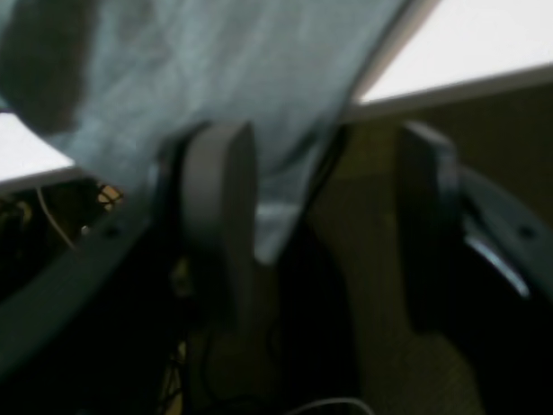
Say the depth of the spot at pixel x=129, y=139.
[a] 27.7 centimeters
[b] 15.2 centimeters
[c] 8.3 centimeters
[b] 15.2 centimeters

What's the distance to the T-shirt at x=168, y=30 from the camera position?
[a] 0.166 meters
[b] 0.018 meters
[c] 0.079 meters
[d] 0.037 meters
[a] 0.166 meters

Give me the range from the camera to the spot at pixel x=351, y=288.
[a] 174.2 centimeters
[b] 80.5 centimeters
[b] 80.5 centimeters

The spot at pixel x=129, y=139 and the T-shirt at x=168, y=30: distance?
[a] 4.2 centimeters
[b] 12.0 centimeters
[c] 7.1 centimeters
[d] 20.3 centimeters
[a] 4.2 centimeters

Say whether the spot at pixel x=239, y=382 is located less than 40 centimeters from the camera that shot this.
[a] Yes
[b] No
[b] No

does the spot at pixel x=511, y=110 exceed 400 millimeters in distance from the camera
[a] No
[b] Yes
[b] Yes

